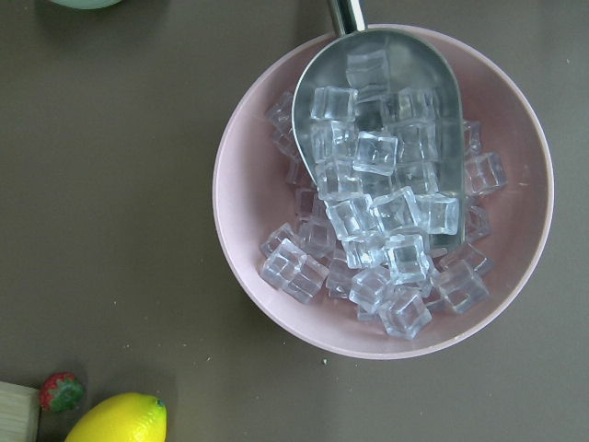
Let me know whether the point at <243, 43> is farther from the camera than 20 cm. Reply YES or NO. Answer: YES
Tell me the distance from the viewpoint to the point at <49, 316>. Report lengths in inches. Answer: 15.2 in
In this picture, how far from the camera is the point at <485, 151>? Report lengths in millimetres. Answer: 294 mm
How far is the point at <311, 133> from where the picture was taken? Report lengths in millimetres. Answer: 271 mm
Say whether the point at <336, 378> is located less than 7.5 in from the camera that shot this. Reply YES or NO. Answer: NO
